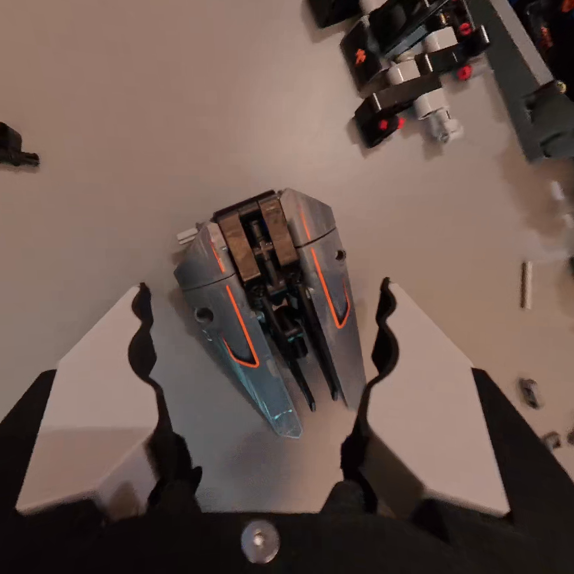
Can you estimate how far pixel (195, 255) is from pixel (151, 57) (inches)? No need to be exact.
about 4 in

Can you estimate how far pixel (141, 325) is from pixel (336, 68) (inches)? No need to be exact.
about 6 in

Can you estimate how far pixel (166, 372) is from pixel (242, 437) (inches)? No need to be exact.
about 2 in

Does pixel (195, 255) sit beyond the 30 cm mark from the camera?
no

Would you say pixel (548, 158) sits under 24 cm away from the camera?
yes

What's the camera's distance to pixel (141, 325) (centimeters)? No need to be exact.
about 10 cm

